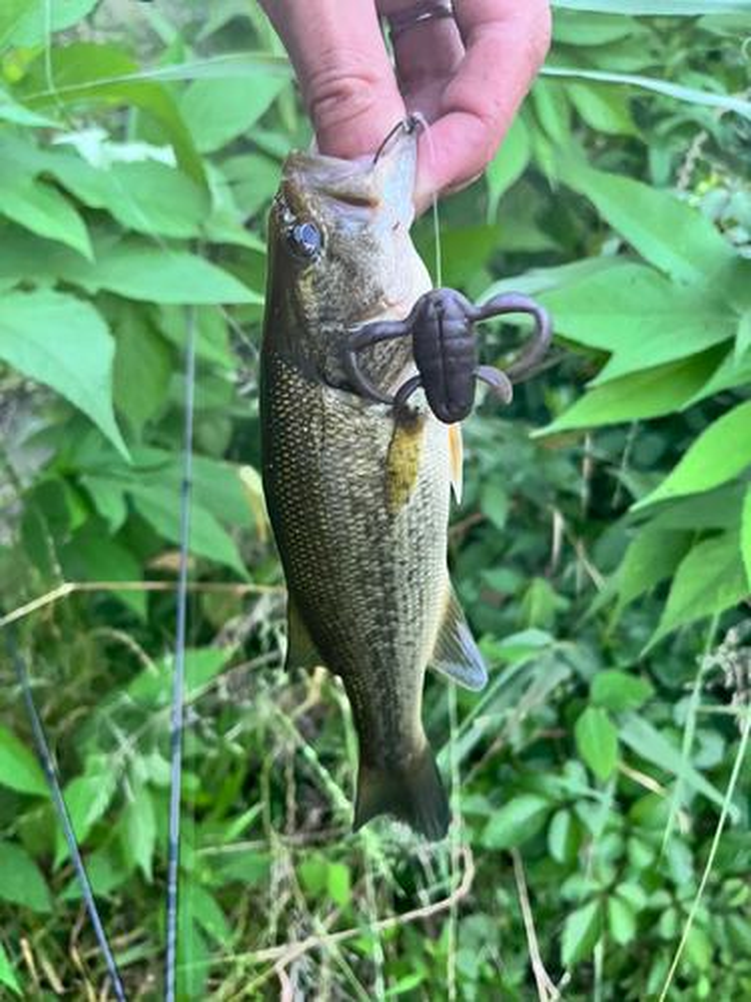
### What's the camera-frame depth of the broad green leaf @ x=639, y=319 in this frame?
about 43.5 cm

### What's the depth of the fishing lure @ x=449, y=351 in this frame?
about 23.9 cm

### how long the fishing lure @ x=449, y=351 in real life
about 6.7 cm

